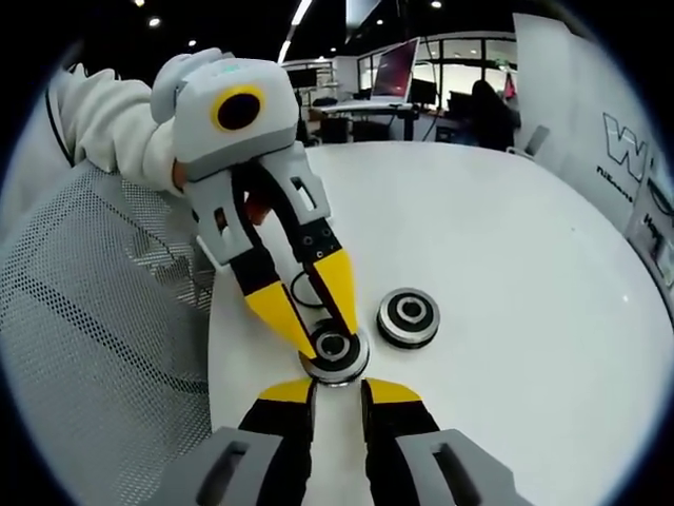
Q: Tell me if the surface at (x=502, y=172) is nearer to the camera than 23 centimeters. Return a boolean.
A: False
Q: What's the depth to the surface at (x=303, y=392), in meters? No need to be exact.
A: 0.09
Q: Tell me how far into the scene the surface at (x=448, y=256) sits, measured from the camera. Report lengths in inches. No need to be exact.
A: 8
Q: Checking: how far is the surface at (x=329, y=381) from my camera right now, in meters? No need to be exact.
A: 0.12
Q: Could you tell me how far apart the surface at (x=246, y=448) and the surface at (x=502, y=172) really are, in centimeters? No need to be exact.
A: 64
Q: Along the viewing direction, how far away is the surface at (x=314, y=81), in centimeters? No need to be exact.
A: 229
